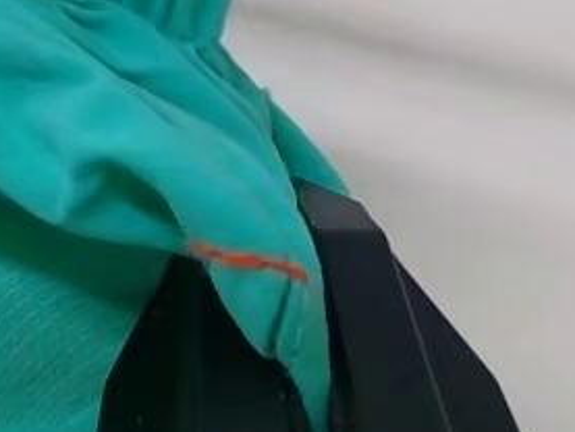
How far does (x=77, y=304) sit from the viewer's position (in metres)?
0.09

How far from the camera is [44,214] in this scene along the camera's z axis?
0.243ft

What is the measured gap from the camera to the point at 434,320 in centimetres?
7.1

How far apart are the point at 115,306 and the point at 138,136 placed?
2.5 cm

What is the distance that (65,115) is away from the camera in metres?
0.07

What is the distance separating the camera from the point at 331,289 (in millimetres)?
71

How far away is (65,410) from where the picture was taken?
0.291ft

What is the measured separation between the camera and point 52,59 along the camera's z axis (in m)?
0.08

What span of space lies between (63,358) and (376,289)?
0.04 metres

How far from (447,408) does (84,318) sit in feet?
0.13

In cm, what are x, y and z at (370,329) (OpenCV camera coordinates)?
(0.7, 0.9, 6.9)

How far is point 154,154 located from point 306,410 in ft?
0.08

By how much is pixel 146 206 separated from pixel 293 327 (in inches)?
0.65

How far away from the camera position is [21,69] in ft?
0.26

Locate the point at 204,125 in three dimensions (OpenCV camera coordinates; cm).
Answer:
(-0.8, -0.9, 7.9)

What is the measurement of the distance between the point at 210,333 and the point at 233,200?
0.036 ft

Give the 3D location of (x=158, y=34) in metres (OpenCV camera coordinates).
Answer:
(-0.014, -0.020, 0.090)

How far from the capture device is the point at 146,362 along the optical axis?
0.07 metres
